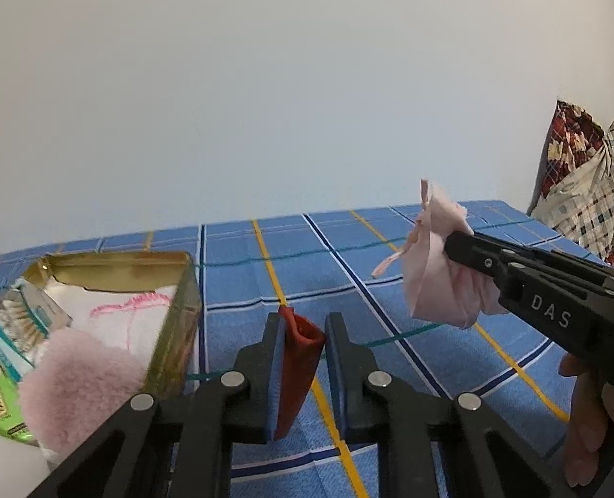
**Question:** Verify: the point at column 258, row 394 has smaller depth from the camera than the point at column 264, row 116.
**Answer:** Yes.

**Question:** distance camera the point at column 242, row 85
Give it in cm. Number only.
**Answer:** 37

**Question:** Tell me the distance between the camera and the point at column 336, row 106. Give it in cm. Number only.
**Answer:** 42

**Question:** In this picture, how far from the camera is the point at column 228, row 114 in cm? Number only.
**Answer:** 39

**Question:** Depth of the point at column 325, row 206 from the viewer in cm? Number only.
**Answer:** 50

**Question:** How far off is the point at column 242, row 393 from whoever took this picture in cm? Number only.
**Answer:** 8

